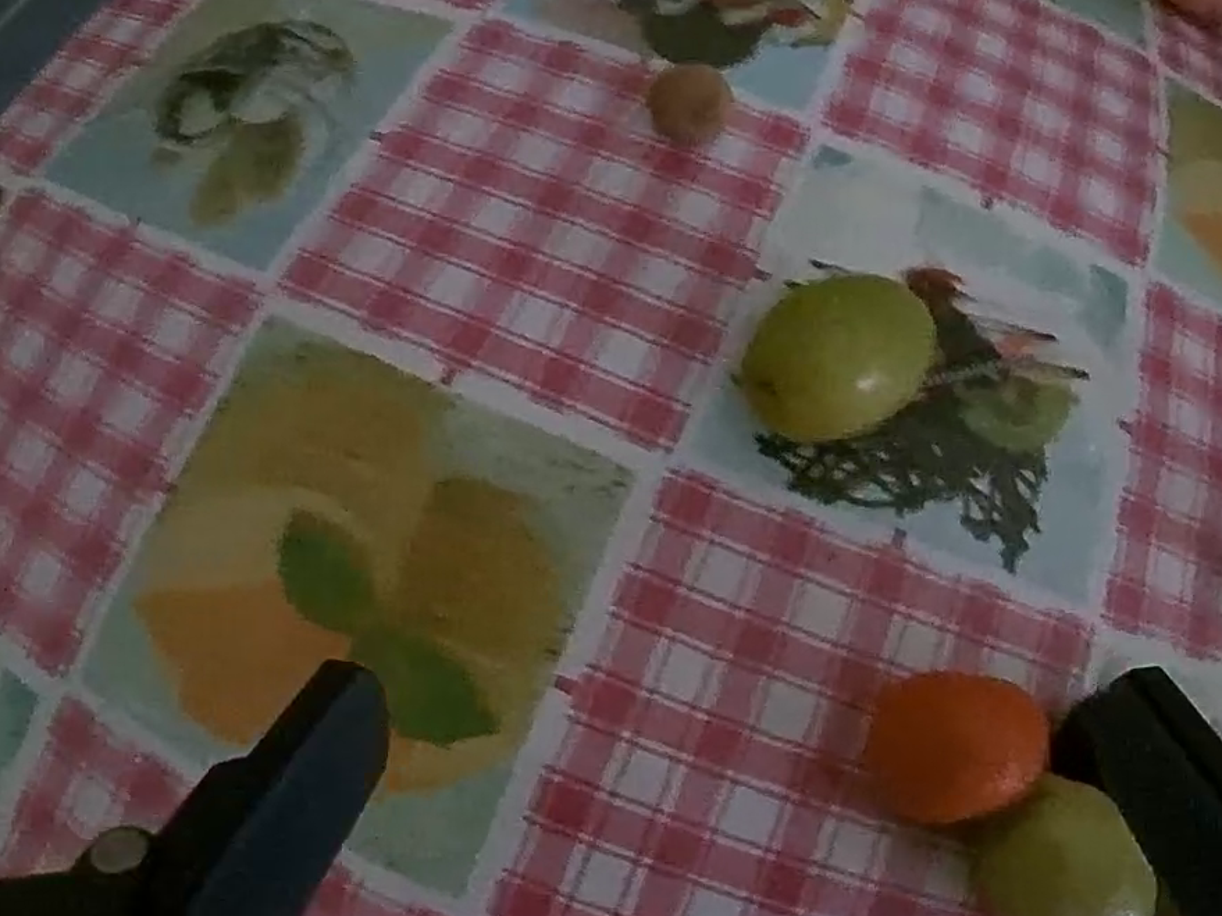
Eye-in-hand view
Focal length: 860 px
Turn the image upside down: which of the green fruit at 840,357 or the orange fruit at 955,747 would now appear higher?
The orange fruit
Cropping away the lower part of the picture bit by bit, which of the orange fruit at 955,747 or the green fruit at 840,357 is the last to remain?
The green fruit
Scanning this image right to left, as in Arabic, would you reach the green fruit at 840,357 after or before the centre?
Before
Suppose the image is cut in two down the middle and only the left piece is saved. Is the orange fruit at 955,747 in the saved piece?
No
